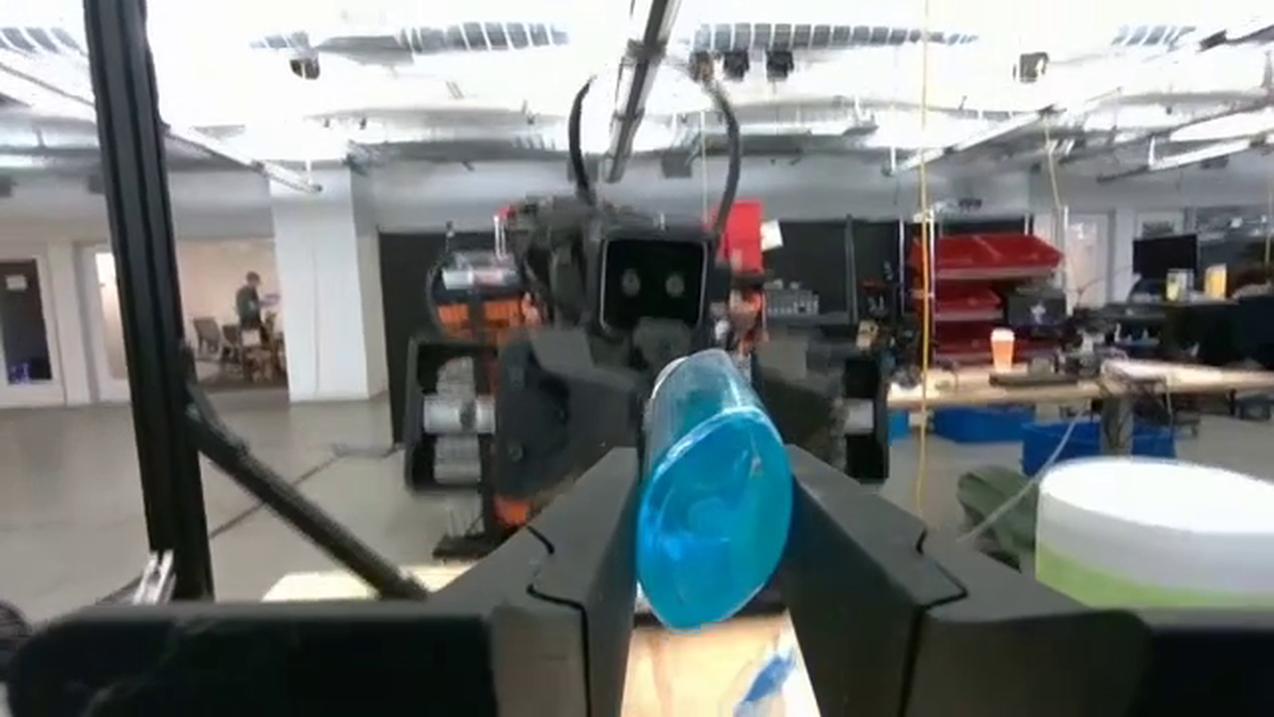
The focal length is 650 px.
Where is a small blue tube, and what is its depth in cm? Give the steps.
Location: (713, 514)
Opposite edges: (643, 488), (791, 488)
Apparent span = 791 - 643 = 148 px
Actual span ≈ 2.1 cm
Depth = focal length * actual span / apparent span = 650 * 2.1 / 148 = 9.2 cm
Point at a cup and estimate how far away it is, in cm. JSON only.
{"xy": [1002, 337], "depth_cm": 264.9}
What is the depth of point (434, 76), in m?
4.32
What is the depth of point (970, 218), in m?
4.94
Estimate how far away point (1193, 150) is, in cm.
487.6
